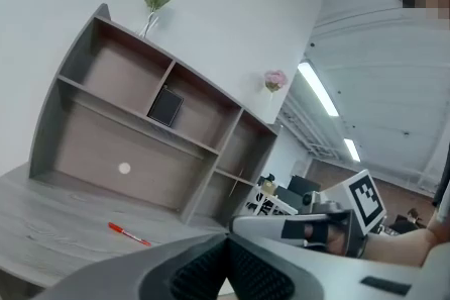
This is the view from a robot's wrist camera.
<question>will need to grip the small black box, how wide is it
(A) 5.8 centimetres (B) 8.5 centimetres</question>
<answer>B</answer>
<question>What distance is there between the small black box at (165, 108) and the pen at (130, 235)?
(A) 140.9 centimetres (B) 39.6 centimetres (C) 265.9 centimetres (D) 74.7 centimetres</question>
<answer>B</answer>
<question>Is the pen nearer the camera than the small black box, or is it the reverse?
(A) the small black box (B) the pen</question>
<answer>B</answer>
